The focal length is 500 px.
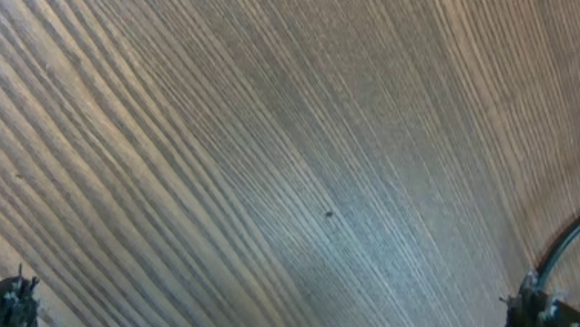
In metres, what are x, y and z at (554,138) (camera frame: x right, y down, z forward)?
(0.145, -0.014, 0.273)

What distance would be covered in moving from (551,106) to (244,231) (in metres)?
0.173

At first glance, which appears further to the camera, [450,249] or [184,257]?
[450,249]

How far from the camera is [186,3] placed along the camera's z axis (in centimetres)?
18.7

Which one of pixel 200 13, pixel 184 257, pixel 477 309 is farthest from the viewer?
pixel 477 309

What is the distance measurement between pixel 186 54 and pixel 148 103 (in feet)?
0.084

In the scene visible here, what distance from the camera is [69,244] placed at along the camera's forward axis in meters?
0.216

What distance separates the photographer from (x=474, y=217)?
0.280 meters

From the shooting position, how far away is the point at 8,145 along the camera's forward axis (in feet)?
0.625

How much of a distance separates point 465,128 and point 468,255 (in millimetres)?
82

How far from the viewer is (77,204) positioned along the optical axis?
0.209 m

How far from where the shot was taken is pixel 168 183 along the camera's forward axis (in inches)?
8.55

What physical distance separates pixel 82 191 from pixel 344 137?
0.118 meters

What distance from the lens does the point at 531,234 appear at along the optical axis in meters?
0.300

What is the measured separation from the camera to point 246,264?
248 mm

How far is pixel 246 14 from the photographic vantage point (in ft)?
0.643

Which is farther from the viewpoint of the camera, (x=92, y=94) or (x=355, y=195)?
(x=355, y=195)

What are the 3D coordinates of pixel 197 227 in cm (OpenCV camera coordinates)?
(-4.3, 2.9, 23.1)

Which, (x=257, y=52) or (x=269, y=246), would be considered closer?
(x=257, y=52)

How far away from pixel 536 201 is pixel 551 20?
10.5cm

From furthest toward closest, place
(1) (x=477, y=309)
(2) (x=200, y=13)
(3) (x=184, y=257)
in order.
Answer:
(1) (x=477, y=309), (3) (x=184, y=257), (2) (x=200, y=13)

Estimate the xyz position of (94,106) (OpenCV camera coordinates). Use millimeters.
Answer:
(-77, -23, 194)

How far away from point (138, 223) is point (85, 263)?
0.099ft
